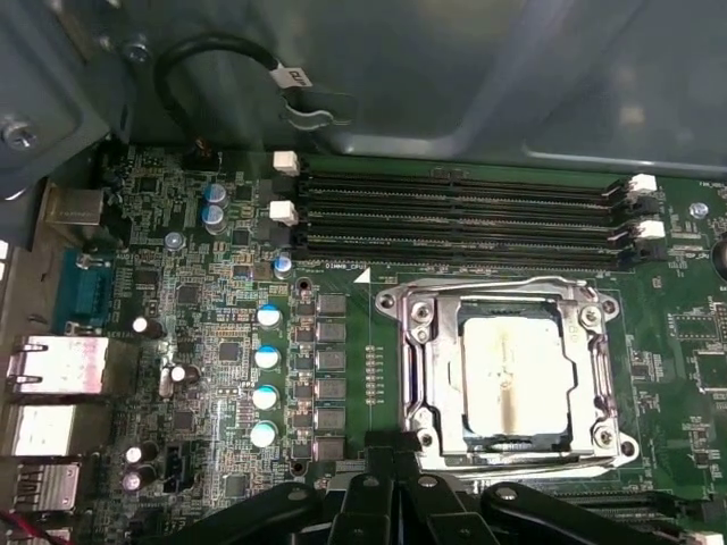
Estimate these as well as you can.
- Seen from the camera, which is farther off, point 25,225 or point 187,291? Format: JSON
- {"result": "point 187,291"}
- Seen from the camera, which is farther off, point 327,511 or point 173,150? Format: JSON
- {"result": "point 173,150"}
- Seen from the camera, which is farther off, point 323,198 or point 385,89? Format: JSON
- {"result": "point 323,198"}
- dist point 491,395 to the cpu located at 514,371, in cm? Format: JSON
- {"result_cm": 1.3}
- camera to the cpu located at 514,371 distance pls
(Unit: cm) Format: JSON
- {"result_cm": 17.0}
- Depth estimate for point 491,395, please. (Unit: cm) Format: JSON
- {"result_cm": 16.7}
- How far does point 385,89 sit from point 187,291, in cm? Format: JSON
- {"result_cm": 10.4}
